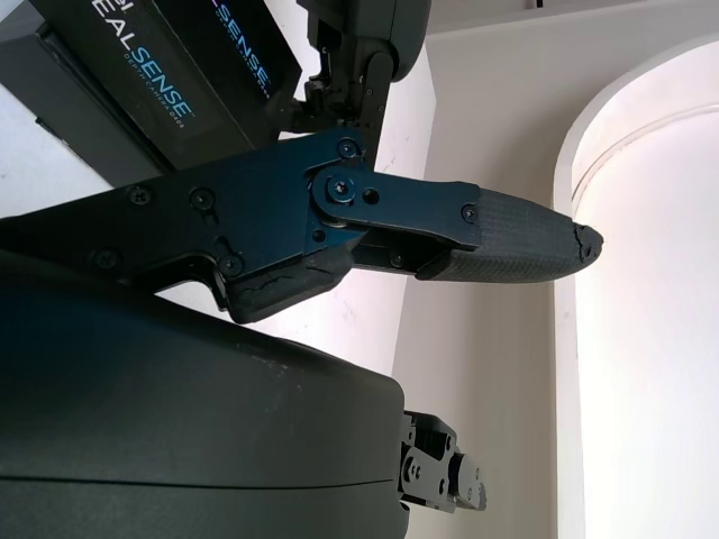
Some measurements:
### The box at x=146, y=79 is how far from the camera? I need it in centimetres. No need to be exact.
17 centimetres

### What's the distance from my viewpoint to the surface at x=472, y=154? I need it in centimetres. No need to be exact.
85 centimetres

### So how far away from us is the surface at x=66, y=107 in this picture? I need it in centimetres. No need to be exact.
18 centimetres

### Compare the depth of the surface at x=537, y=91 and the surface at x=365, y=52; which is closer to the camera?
the surface at x=365, y=52

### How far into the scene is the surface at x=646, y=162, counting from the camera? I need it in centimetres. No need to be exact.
74 centimetres

